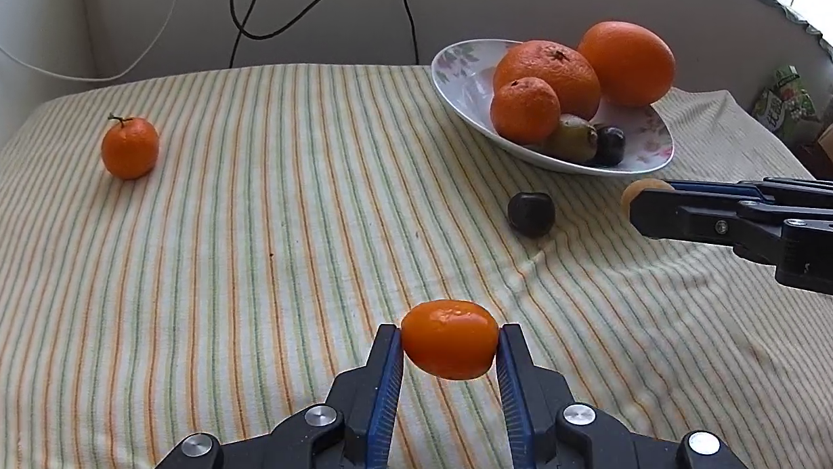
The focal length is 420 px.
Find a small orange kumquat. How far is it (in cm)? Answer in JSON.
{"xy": [450, 339], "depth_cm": 10.9}
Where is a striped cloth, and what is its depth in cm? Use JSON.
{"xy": [255, 288], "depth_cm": 16.4}
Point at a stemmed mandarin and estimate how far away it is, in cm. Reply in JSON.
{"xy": [130, 147], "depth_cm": 17.8}
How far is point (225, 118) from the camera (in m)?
0.24
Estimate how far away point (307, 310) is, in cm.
16.3
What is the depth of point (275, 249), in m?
0.18
